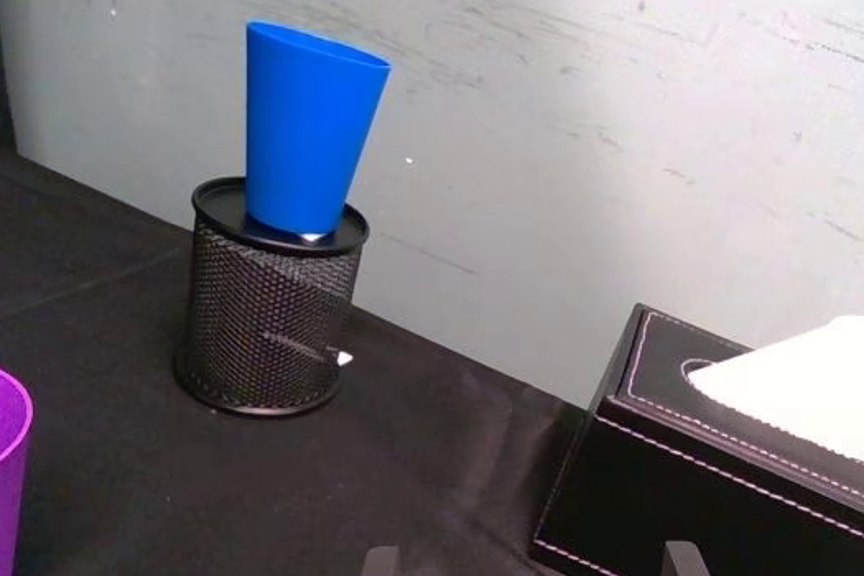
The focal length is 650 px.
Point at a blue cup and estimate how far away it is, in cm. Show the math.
Position in the image: (315, 88)
Opposite edges: (247, 115), (361, 153)
Size in the image = sqrt((361 - 247)^2 + (153 - 115)^2) = 120 px
Actual size: about 5.1 cm
Distance from the camera = focal length * actual size / size in the image = 650 * 5.1 / 120 = 27.6 cm
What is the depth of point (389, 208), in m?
0.720
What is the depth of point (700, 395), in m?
0.292
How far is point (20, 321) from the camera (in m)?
0.337
